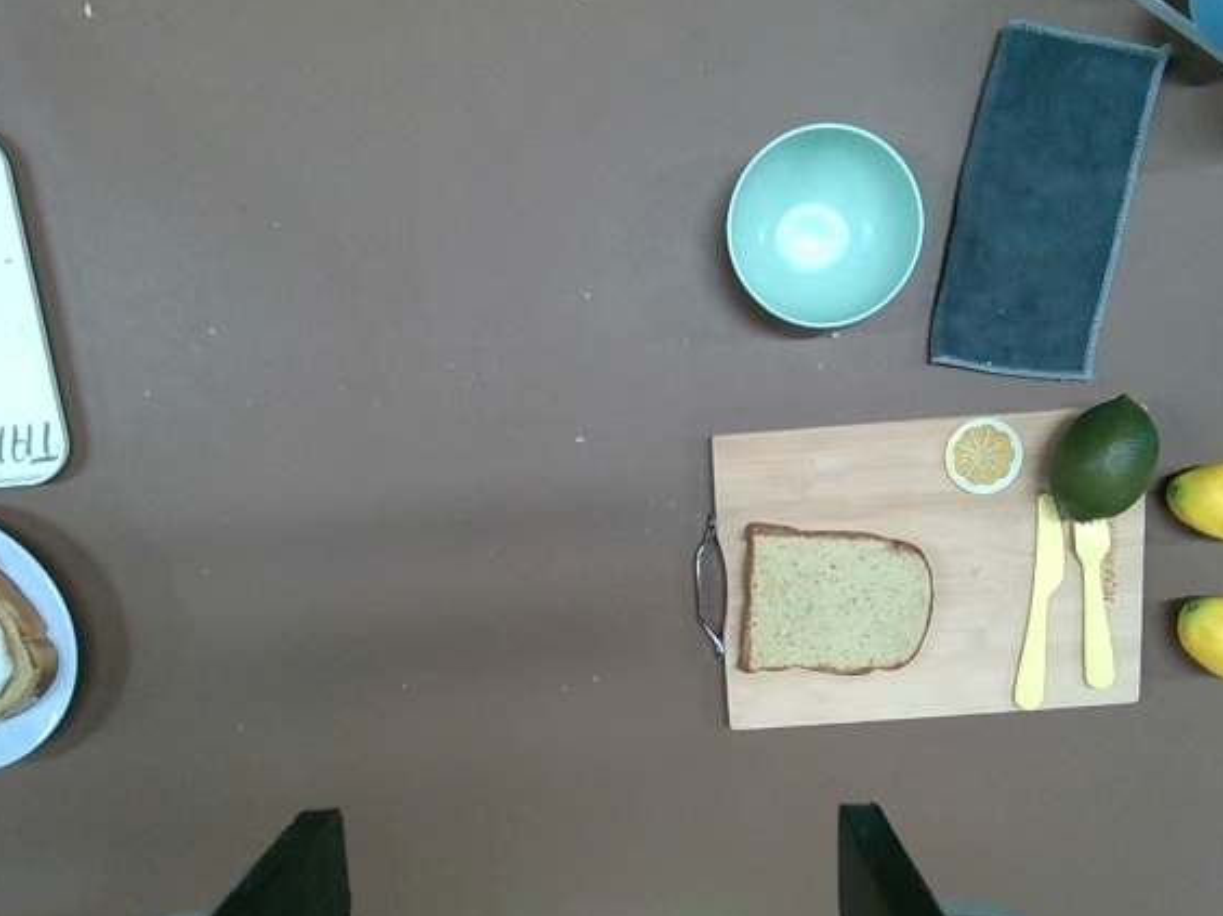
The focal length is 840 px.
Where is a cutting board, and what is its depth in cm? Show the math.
Location: (849, 477)
Opposite edges: (727, 578), (1142, 558)
Span in pixels = √((1142 − 727)² + (578 − 558)²) = 415 px
True span ≈ 32.1 cm
Depth = focal length × true span / span in pixels = 840 × 32.1 / 415 = 65.0 cm
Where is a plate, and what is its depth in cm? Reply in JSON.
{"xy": [7, 748], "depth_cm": 66.3}
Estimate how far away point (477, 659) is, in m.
0.676
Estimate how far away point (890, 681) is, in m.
0.663
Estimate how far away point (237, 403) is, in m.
0.645
